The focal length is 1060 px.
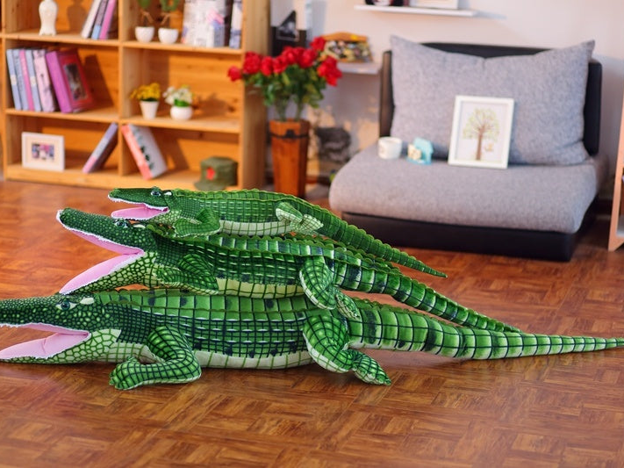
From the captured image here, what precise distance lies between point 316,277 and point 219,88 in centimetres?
282

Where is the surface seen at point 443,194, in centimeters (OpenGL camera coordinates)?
(56, 17, -450)

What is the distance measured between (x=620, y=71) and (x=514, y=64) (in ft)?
1.98

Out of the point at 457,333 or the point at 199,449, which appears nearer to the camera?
the point at 199,449

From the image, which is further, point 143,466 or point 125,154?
point 125,154

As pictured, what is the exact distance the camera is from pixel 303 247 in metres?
3.13

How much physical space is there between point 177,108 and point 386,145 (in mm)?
1146

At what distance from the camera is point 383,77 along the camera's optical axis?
17.2 ft

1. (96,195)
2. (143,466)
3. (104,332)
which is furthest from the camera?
(96,195)

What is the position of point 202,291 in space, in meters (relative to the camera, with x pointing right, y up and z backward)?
(-0.32, -0.17, -3.06)

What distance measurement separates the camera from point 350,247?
3.33 meters

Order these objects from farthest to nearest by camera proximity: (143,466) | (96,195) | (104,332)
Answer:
(96,195) → (104,332) → (143,466)

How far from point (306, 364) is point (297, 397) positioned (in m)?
0.26

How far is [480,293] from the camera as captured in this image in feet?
13.2

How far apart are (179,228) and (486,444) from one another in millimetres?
1047

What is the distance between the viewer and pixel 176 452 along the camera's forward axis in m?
2.60

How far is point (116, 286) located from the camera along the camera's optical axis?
10.3 ft

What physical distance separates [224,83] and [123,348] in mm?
2856

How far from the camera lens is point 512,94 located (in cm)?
497

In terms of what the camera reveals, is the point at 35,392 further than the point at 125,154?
No

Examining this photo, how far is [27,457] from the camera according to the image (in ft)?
8.33

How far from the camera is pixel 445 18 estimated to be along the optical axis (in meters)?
5.37

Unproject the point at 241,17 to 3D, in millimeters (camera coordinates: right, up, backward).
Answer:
(-347, 1072, -5218)
